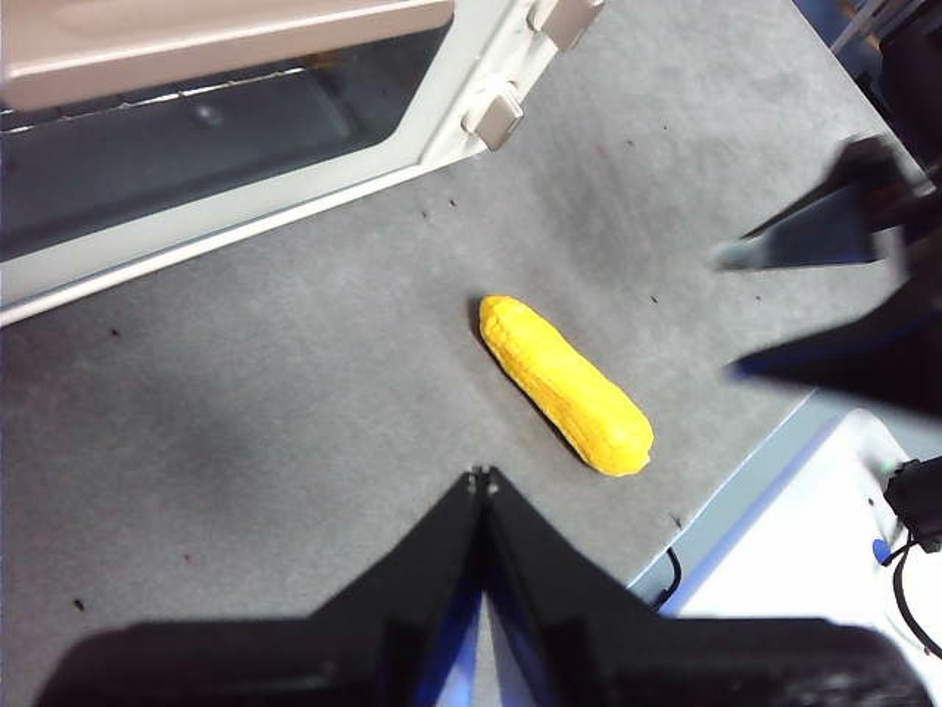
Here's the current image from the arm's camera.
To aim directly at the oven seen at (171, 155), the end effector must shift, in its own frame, up.
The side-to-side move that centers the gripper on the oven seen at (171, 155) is 13 centimeters to the left.
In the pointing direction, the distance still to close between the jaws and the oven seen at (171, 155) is 19 centimeters.
